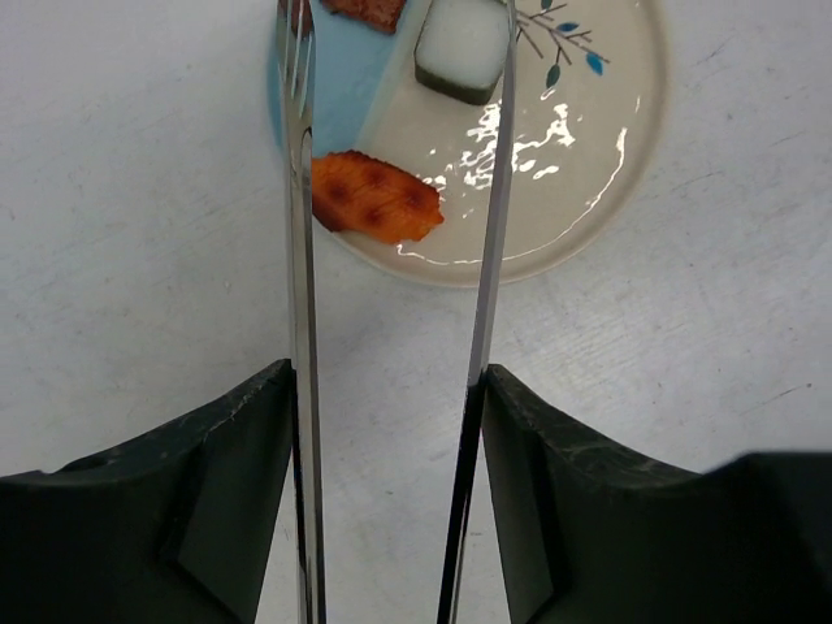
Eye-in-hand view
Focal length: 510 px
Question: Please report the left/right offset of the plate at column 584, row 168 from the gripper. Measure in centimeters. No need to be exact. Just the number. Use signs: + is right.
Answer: 10

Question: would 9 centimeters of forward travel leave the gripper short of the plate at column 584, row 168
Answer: yes

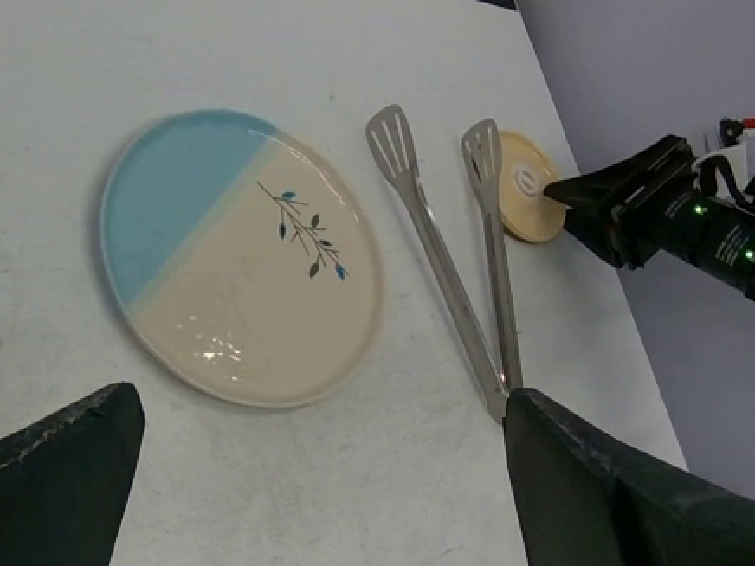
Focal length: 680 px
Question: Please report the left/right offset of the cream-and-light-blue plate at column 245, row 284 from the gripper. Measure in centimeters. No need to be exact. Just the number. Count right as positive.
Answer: -6

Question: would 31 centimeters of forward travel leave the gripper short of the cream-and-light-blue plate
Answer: no

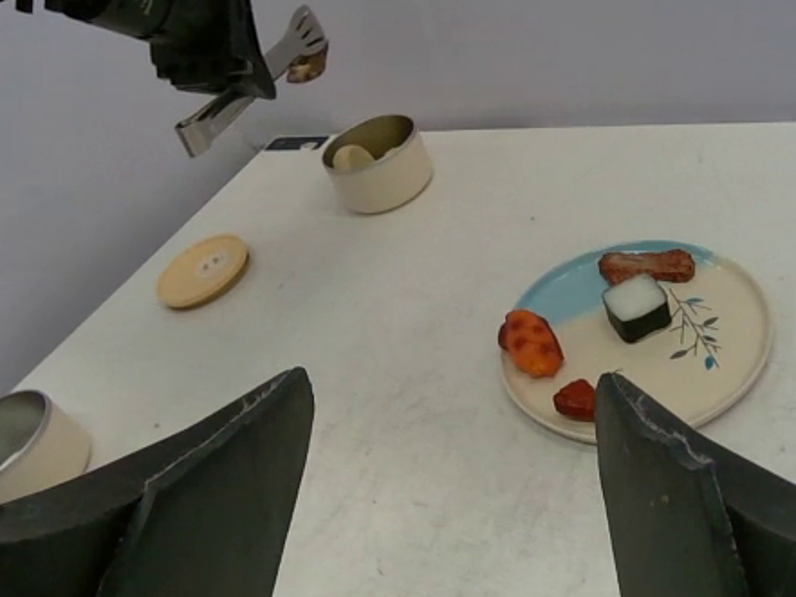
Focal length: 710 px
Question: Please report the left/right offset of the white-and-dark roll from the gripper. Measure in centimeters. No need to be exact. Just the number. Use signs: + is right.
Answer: 12

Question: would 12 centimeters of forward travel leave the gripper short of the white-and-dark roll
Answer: yes

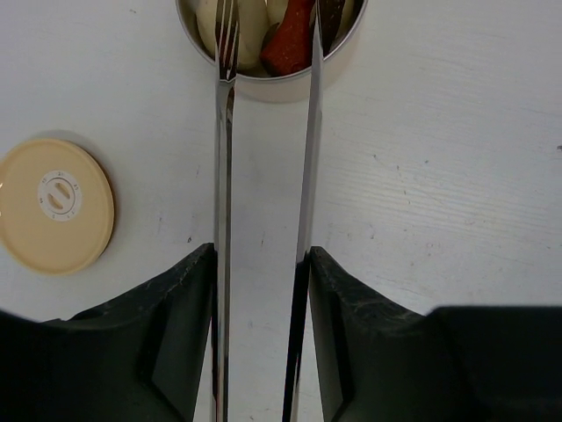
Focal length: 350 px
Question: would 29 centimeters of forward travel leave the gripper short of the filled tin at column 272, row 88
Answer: no

